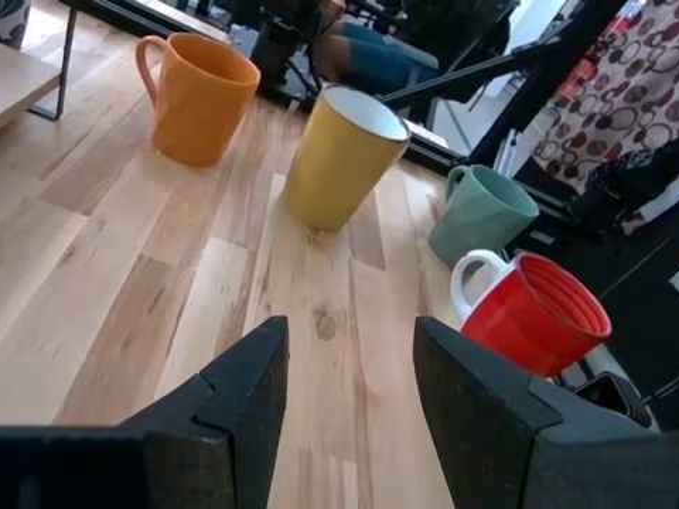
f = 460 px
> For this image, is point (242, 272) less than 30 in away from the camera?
yep
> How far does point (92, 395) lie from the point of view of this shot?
about 10 in
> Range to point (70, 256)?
about 12 in
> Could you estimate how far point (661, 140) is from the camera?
about 94 in
